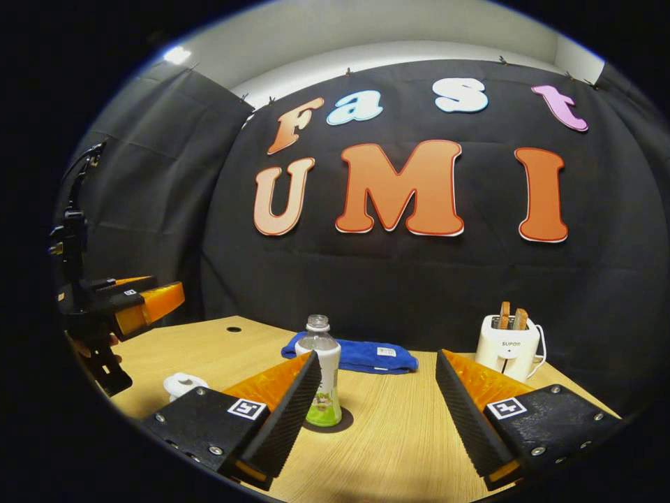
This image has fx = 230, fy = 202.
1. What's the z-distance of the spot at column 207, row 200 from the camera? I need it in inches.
40.7
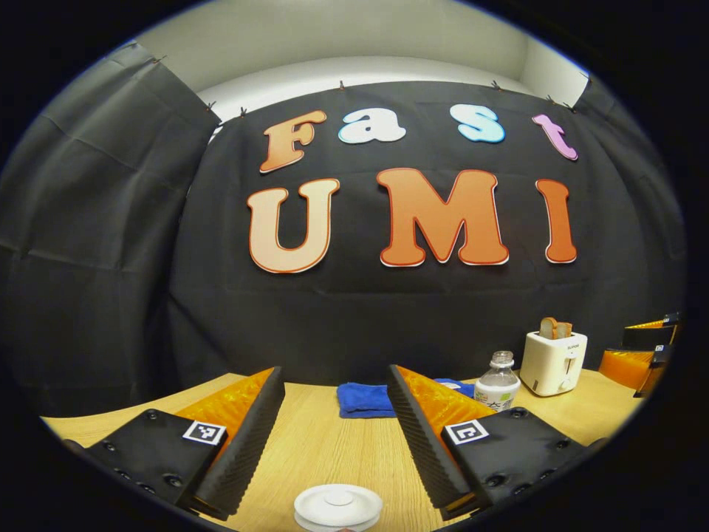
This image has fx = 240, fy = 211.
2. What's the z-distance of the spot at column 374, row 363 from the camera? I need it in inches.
22.2
